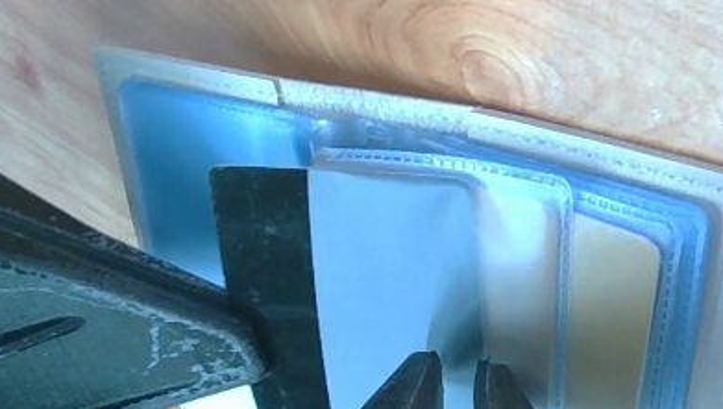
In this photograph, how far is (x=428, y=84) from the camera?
0.153 m

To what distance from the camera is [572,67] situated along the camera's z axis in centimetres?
12.7

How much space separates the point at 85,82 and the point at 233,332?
0.426 ft

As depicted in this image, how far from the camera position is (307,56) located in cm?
17.7

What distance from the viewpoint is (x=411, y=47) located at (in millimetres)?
153

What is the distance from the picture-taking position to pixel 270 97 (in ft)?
0.571

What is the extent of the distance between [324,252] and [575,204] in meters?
0.053

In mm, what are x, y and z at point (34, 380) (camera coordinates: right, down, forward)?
(-66, 36, 171)

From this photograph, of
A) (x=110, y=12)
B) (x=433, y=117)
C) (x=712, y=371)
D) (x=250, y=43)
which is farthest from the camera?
(x=110, y=12)

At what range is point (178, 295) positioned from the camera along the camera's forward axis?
0.546ft

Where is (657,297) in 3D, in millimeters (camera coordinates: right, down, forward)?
(47, 15, 121)

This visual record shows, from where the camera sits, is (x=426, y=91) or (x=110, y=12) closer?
(x=426, y=91)

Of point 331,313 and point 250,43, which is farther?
point 250,43

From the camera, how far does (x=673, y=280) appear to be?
11.9 cm

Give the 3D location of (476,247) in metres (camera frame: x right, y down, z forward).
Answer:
(0.021, 0.008, 0.142)

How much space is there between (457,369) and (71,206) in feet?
0.646

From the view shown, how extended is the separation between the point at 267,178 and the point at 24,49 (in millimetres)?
161

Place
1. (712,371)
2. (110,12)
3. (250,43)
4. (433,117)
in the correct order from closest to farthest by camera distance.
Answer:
(712,371) < (433,117) < (250,43) < (110,12)

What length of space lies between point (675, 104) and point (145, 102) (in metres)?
0.127

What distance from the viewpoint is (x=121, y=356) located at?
0.546ft

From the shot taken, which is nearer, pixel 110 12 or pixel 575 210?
pixel 575 210

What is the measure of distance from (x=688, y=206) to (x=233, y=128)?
103 mm

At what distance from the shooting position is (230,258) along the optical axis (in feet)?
0.557
